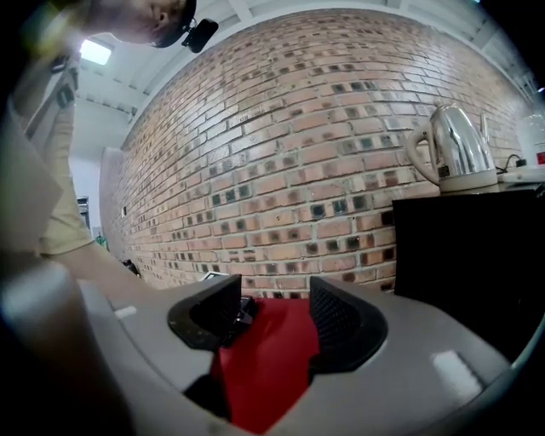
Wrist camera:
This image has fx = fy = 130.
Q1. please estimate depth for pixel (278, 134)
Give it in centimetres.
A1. 39.9 cm

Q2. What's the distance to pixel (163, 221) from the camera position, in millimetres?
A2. 642 mm

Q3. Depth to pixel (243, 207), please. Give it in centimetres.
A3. 46.1 cm

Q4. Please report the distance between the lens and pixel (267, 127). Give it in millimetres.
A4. 407 mm

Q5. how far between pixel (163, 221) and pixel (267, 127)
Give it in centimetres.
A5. 77.4 cm

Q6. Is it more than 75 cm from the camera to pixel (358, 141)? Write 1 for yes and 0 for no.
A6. 0

